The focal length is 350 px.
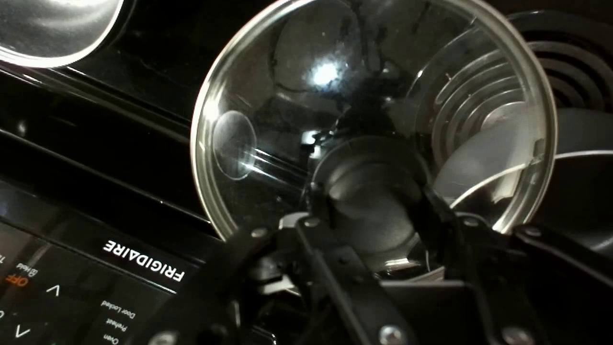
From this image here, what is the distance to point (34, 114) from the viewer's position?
0.40 metres

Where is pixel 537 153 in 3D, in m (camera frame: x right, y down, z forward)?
(0.120, -0.011, 0.185)

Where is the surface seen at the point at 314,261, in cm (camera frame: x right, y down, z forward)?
(0.2, 2.5, 10.1)

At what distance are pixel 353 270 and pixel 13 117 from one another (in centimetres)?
47.2

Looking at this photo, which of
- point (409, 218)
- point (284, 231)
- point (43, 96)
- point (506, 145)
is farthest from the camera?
point (43, 96)

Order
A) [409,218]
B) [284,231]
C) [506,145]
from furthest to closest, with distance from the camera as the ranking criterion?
1. [506,145]
2. [409,218]
3. [284,231]

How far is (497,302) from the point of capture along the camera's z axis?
0.08 meters

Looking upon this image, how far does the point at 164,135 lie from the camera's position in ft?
1.27

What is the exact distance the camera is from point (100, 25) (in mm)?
297

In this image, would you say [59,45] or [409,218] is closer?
[409,218]

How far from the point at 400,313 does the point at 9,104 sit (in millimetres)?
496

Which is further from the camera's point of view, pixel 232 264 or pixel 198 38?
pixel 198 38

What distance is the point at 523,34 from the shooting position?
26.9cm

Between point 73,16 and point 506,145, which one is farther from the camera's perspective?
point 73,16

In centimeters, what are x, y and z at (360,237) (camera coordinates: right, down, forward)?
(2.3, 2.9, 15.7)

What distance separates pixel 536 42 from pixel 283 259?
0.27 m

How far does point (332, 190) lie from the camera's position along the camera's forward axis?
0.16 meters

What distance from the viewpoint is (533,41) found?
270mm

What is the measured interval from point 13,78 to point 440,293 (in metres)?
0.50

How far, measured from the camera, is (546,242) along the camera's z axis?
11.4cm

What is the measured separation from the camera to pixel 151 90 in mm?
380

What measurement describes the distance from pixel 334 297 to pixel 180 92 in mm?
342

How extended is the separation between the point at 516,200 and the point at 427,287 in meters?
0.13
